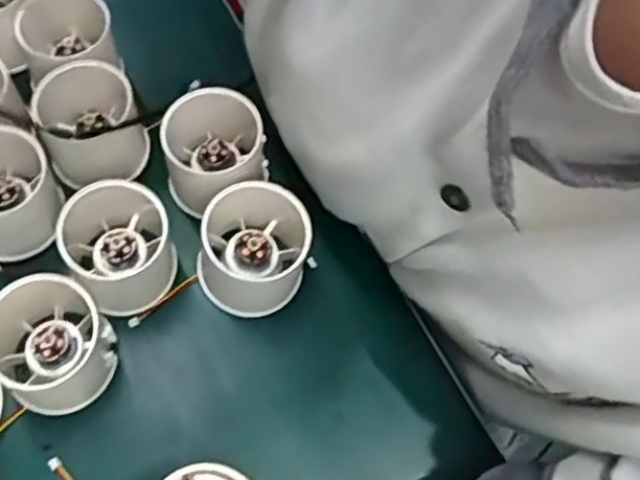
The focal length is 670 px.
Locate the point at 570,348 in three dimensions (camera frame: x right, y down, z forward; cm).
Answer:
(8.6, 3.7, 24.8)

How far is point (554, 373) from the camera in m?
0.26

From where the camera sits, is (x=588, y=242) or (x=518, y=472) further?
(x=518, y=472)

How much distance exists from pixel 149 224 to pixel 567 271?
0.679 feet

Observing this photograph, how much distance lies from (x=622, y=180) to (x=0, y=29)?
1.056ft

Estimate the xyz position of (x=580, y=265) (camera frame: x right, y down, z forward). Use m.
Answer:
(0.087, 0.008, 0.237)

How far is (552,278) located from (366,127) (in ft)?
0.28

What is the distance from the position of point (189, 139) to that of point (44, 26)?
107mm

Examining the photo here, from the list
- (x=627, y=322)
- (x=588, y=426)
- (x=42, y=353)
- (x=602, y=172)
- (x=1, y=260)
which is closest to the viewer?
(x=602, y=172)

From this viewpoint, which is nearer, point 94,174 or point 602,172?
point 602,172

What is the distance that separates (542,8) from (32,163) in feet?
0.91

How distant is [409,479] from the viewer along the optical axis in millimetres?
332

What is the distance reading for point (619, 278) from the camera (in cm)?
22.9

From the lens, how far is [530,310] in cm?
25.8

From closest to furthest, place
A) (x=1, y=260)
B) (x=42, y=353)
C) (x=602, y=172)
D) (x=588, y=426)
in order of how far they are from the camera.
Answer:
(x=602, y=172) → (x=588, y=426) → (x=42, y=353) → (x=1, y=260)

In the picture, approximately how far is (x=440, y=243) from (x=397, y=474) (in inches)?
4.80

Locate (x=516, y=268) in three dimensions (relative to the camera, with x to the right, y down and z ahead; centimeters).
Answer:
(7.1, 1.0, 25.7)

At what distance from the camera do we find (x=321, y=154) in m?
0.29

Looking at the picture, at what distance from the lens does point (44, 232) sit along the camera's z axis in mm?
361

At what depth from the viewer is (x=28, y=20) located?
0.35 metres

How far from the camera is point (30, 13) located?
0.35 meters

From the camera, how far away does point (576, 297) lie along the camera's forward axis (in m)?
0.24

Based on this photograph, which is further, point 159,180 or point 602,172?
point 159,180
